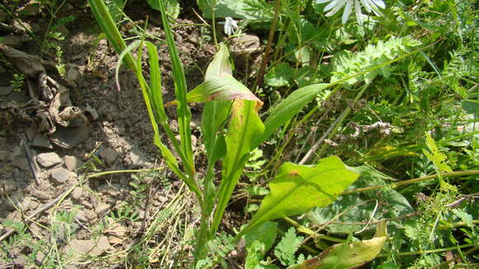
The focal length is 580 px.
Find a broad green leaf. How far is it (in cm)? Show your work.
Pixel: (236, 150)
Endpoints: (215, 229), (251, 101)
Size in pixels = √((251 − 215)² + (229 − 101)²) = 133 px
Real size ≈ 12.7 cm
Distance from the camera = focal length × real size / size in pixels = 580 × 12.7 / 133 = 55.4 cm
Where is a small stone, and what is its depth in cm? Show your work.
Pixel: (70, 135)
Endpoints: (50, 141), (92, 129)
Size in pixels = √((92 − 50)² + (141 − 129)²) = 44 px
Real size ≈ 4.9 cm
Distance from the camera = focal length × real size / size in pixels = 580 × 4.9 / 44 = 64.6 cm
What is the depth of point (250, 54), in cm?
77.1
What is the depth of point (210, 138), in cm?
57.8
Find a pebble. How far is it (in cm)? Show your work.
Pixel: (91, 246)
Endpoints: (70, 246), (111, 246)
Size in pixels = 111 − 70 = 41 px
Real size ≈ 4.2 cm
Distance from the camera = focal length × real size / size in pixels = 580 × 4.2 / 41 = 59.4 cm
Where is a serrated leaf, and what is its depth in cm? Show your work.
Pixel: (303, 189)
Endpoints: (245, 228), (346, 168)
Size in pixels = √((346 − 245)² + (228 − 168)²) = 117 px
Real size ≈ 10.9 cm
Distance from the camera = focal length × real size / size in pixels = 580 × 10.9 / 117 = 54.0 cm
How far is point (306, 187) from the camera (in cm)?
53.8
